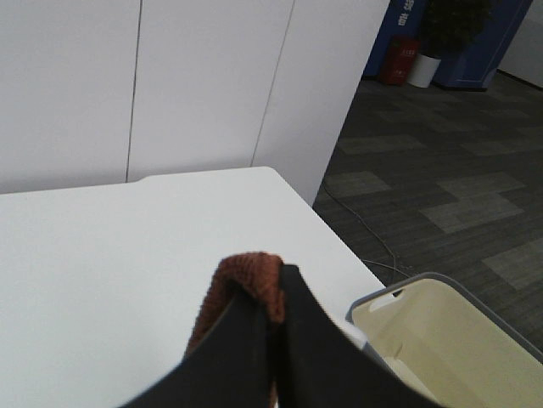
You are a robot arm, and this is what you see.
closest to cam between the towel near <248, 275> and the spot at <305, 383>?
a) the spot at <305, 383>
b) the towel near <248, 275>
a
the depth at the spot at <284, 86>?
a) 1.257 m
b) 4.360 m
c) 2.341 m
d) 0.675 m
a
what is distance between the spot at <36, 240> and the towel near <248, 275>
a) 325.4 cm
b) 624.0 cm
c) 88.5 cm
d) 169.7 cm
c
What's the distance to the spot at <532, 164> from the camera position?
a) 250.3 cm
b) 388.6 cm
b
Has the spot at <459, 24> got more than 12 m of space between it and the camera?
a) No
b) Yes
a
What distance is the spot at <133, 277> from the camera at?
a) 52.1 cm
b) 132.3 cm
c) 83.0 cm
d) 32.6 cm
c
